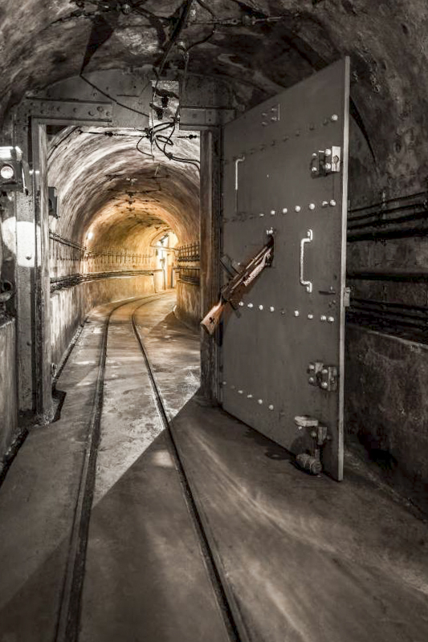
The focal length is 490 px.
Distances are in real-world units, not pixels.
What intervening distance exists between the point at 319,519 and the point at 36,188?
185 inches

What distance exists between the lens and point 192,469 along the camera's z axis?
14.7ft

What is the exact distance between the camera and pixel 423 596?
2.77m

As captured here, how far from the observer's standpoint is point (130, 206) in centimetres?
1872

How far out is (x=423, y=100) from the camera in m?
3.67

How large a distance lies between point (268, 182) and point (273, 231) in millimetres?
523

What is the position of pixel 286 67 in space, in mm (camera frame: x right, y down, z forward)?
(779, -2731, 5289)

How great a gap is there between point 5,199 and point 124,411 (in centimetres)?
292

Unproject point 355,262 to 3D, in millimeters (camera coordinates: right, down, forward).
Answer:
(1479, -617, 5133)

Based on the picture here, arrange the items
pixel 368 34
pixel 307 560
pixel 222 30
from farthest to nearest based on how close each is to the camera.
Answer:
pixel 222 30
pixel 368 34
pixel 307 560

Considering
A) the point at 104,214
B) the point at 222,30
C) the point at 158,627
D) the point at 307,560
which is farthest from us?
the point at 104,214

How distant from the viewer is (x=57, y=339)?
927 cm

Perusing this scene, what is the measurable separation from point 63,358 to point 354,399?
6.82 meters

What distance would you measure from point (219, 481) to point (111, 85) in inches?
191

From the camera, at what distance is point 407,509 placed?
12.4ft

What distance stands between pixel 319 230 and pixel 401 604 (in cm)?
283

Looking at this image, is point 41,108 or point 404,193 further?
point 41,108

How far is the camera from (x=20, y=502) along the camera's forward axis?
3.89 m

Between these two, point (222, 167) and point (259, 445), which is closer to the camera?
point (259, 445)

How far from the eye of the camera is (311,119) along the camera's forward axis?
434 cm

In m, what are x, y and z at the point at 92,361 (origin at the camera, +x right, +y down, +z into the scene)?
(-2.41, 0.81, 9.74)

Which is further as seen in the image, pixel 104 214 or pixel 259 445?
pixel 104 214

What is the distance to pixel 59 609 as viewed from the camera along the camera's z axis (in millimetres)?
2643
